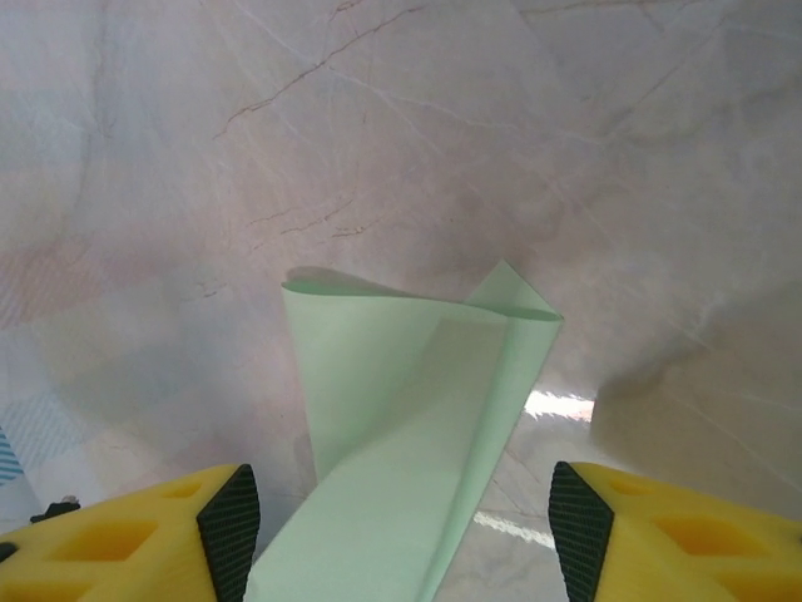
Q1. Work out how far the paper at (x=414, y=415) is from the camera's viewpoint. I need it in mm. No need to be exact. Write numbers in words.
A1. One hundred twenty-four millimetres

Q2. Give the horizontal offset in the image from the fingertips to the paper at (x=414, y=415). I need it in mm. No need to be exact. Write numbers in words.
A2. Right three millimetres

